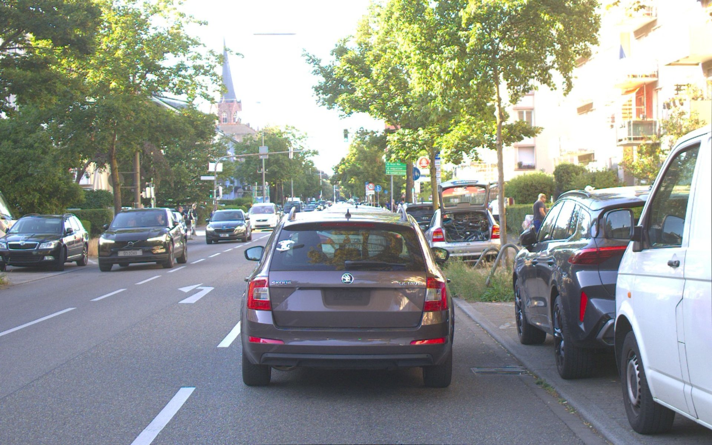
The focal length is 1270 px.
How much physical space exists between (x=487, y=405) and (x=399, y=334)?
984 millimetres

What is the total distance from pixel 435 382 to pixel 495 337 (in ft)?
15.7

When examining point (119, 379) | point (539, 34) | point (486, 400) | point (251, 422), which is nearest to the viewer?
point (251, 422)

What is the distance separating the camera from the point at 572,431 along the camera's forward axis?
8.69 m

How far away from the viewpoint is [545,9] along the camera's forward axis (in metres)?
20.2

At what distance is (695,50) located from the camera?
46.6 metres

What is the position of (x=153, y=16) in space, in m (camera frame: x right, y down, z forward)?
(-6.79, -6.79, 43.15)

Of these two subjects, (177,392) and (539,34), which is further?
(539,34)

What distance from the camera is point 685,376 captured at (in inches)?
279

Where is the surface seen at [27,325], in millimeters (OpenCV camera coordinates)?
(-4318, 1416, 16835)

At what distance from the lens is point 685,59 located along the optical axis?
47.9 m

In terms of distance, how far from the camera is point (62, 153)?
39702 millimetres

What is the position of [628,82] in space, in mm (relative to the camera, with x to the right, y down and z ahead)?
(12635, -6190, 58399)

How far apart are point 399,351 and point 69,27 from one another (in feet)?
54.4

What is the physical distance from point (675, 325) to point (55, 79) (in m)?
23.1

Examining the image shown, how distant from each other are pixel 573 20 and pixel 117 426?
12.7 m

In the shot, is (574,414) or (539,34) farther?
(539,34)

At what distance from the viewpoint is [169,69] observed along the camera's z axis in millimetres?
42509

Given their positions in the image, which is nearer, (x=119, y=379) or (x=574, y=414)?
(x=574, y=414)

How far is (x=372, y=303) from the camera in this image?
9425mm

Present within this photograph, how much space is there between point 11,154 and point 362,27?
1429 centimetres

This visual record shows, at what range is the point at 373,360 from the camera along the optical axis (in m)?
9.38

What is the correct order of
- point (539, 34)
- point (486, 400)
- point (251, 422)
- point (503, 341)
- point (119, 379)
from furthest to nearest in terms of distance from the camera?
point (539, 34) → point (503, 341) → point (119, 379) → point (486, 400) → point (251, 422)
